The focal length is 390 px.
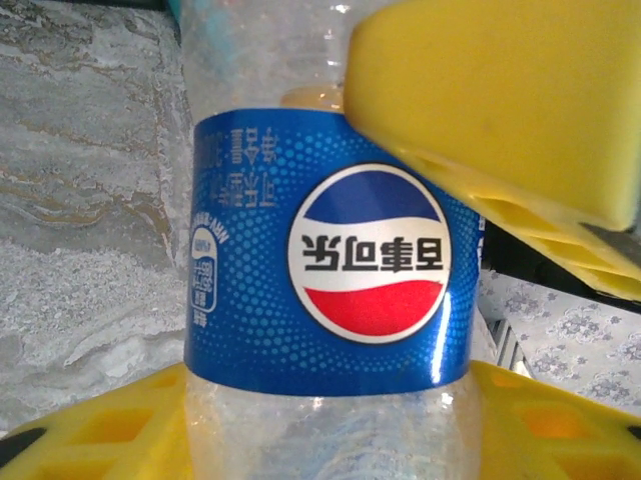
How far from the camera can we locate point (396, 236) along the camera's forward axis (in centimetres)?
6.4

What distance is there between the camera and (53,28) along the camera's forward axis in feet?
0.77

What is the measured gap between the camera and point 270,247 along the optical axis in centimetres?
6.4

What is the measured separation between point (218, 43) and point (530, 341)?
701 millimetres

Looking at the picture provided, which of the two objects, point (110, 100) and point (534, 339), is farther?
point (534, 339)

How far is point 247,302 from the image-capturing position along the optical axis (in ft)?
0.21

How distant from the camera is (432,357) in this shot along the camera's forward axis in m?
0.07

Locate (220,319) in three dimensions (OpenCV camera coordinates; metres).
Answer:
(-0.018, 0.013, 0.067)

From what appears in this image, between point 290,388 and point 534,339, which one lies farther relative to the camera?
point 534,339

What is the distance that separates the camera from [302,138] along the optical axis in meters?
0.06

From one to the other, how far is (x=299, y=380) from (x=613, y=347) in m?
0.68

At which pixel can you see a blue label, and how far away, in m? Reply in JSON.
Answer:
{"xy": [321, 280], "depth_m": 0.063}

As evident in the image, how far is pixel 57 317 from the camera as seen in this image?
190mm

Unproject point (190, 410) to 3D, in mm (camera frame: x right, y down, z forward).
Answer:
(-25, 31, 71)

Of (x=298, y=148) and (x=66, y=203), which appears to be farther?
(x=66, y=203)

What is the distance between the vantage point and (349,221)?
0.06 metres
